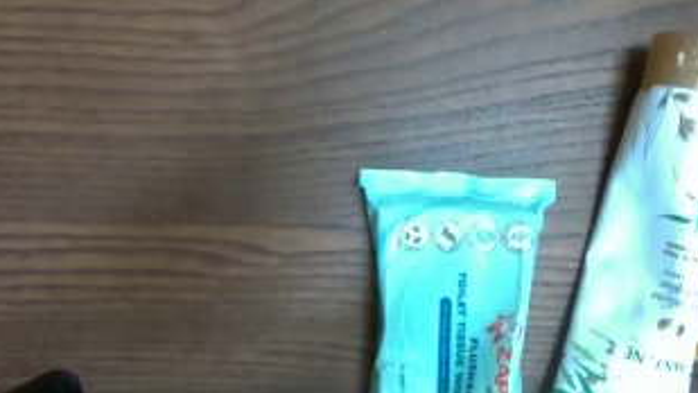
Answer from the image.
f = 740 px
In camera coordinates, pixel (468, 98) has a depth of 343 millimetres.
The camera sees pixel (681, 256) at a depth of 297 millimetres.
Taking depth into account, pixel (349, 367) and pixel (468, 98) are 135 millimetres apart.
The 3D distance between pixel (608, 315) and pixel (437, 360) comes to 78 millimetres.
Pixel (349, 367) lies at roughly 340 millimetres from the camera.
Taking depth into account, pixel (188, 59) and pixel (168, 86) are 15 millimetres apart.
